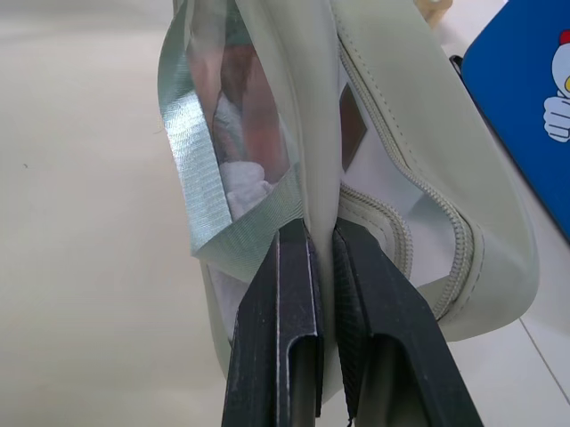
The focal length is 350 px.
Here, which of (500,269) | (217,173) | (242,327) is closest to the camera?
(242,327)

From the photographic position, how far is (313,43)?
0.291ft

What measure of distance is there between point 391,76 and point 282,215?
5.5 centimetres

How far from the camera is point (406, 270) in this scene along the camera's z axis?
0.083 metres

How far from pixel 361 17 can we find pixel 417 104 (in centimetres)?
3.4

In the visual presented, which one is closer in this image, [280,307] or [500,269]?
[280,307]

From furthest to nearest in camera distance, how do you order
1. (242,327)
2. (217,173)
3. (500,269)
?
1. (217,173)
2. (500,269)
3. (242,327)

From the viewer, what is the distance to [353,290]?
65 mm

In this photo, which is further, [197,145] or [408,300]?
[197,145]

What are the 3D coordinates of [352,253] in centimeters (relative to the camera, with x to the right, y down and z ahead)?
(1.4, 0.8, 7.2)

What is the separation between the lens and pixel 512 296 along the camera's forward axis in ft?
0.281

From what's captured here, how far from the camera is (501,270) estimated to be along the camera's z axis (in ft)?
0.277

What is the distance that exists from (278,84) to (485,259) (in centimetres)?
6.8

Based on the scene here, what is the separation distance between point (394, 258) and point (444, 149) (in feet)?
0.134

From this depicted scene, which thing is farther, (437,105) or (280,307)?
(437,105)

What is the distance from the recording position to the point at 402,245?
0.276 ft

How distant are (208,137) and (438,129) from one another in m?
0.097

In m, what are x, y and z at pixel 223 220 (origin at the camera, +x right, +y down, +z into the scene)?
(-0.023, 0.003, 0.142)

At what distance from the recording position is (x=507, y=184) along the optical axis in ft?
0.332

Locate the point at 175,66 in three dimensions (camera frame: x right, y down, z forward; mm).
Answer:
(-51, -71, 170)

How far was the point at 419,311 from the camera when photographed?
2.45 inches

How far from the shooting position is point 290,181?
0.309 feet
